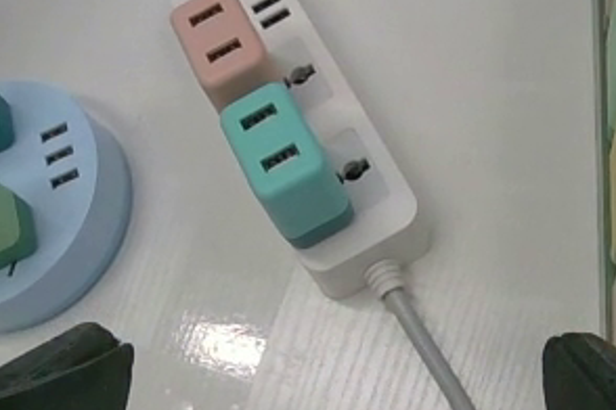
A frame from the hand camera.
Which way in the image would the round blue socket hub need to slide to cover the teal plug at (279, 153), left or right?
right
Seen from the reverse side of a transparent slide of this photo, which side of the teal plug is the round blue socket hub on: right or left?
right
